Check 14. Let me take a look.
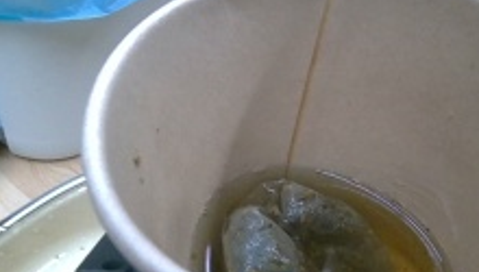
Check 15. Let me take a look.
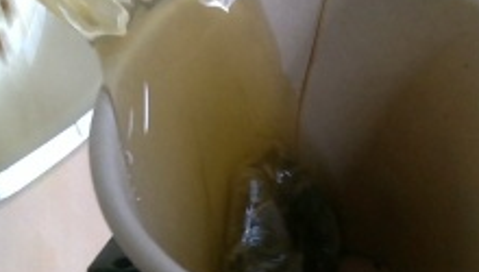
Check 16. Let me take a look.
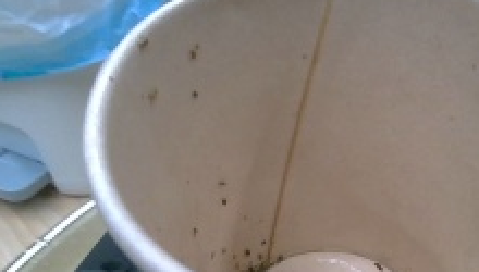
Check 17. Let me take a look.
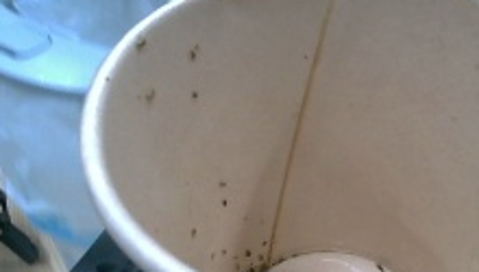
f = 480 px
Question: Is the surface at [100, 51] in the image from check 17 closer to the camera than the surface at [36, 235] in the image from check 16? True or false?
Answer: true

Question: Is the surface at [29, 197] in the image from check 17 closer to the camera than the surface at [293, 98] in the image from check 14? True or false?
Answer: false

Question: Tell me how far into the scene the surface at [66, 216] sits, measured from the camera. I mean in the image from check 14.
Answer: around 7.5 in

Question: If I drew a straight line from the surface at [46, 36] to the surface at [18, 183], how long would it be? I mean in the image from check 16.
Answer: around 5.4 in

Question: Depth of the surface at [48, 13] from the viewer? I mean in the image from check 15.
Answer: around 11.4 in

